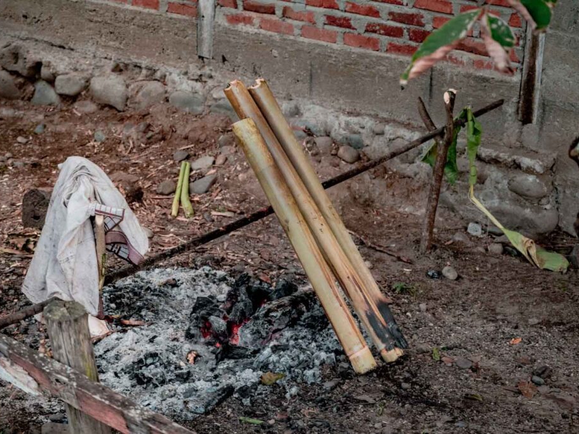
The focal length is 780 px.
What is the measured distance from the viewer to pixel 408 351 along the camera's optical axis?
4.26 metres

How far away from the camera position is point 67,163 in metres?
3.87

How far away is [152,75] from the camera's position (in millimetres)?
6502

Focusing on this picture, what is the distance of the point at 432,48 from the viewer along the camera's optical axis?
1.81 m

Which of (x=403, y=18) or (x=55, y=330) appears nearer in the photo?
(x=55, y=330)

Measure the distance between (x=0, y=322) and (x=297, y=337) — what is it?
1595 mm

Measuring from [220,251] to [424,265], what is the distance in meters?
1.37

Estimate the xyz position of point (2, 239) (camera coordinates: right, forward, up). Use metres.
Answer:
(-1.96, 5.30, -0.16)

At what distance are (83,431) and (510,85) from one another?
3.57 metres

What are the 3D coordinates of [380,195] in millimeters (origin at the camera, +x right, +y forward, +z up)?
(664, 5697, 158)

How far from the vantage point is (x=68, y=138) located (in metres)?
6.59

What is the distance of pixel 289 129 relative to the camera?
4.13 m

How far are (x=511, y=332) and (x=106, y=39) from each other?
4118mm

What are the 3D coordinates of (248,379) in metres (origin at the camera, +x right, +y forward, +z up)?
(-0.21, 3.98, -0.83)

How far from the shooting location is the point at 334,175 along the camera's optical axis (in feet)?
18.6

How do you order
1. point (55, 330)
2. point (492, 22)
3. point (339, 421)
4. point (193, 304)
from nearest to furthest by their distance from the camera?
1. point (492, 22)
2. point (55, 330)
3. point (339, 421)
4. point (193, 304)

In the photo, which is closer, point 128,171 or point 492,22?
point 492,22

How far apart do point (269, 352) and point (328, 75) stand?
2419mm

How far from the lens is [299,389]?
3.92 meters

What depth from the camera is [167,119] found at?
6435mm

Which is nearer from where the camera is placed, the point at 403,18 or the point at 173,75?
the point at 403,18

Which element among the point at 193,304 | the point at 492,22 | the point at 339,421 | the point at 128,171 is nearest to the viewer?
the point at 492,22

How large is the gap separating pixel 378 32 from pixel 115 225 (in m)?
2.56
